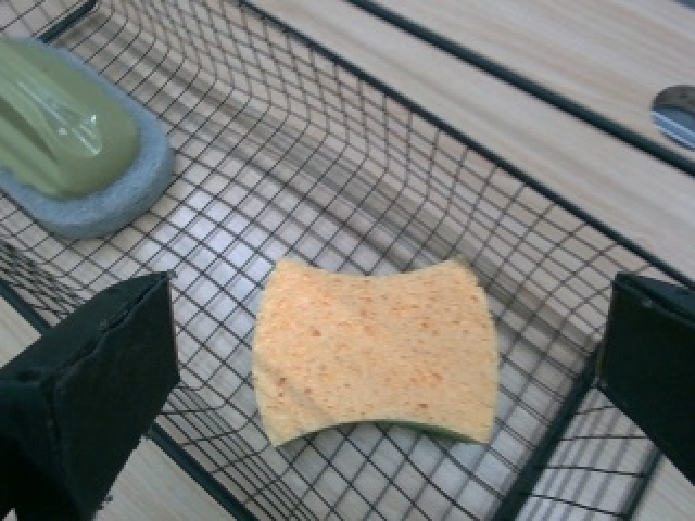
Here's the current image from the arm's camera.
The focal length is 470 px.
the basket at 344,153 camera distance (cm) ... 26
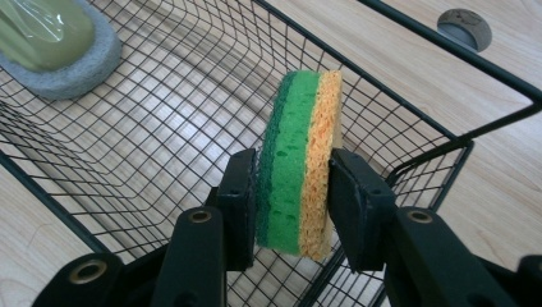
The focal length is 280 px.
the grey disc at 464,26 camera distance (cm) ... 27
